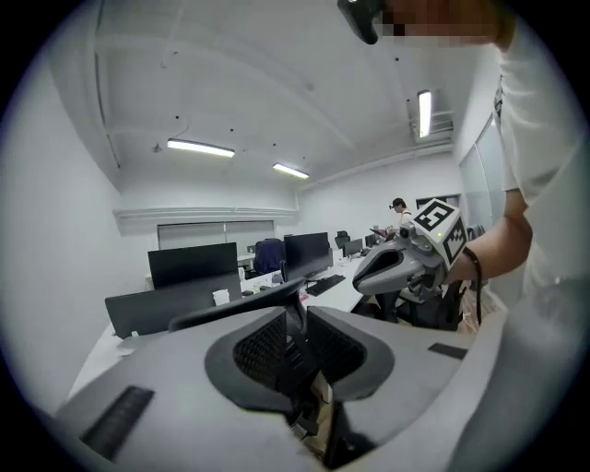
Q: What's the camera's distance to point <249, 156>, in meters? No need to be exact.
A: 3.6
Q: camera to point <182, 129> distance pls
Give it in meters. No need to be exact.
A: 2.1
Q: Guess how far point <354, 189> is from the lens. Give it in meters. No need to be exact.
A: 4.1
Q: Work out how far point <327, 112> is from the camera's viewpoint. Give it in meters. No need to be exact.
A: 2.4
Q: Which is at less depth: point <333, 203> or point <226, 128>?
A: point <226, 128>
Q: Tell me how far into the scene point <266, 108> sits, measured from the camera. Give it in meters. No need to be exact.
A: 2.2
